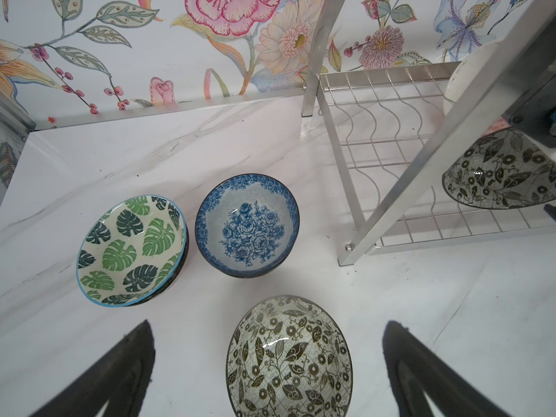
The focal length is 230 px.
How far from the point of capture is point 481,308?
29.9 cm

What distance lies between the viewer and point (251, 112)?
431 mm

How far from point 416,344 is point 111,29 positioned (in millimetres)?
510

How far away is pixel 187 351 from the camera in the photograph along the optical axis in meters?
0.27

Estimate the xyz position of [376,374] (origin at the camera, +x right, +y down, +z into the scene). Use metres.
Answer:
(0.108, 0.172, 0.267)

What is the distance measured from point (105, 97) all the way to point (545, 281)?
736 millimetres

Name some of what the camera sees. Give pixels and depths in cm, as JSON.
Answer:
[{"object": "counter", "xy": [445, 306], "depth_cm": 29.9}]

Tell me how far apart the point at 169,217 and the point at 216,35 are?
0.998 feet

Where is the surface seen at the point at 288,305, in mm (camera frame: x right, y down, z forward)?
(10, 88, 231)

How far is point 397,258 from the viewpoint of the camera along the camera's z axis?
0.32 m

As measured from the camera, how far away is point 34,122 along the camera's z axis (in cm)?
43.2

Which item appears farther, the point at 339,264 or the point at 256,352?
the point at 339,264

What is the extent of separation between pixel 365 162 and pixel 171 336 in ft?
1.18

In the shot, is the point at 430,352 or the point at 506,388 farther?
the point at 506,388

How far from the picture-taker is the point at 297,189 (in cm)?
36.4

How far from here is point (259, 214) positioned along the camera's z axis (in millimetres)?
308

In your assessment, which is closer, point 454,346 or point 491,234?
point 454,346

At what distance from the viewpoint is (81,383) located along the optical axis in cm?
6.5
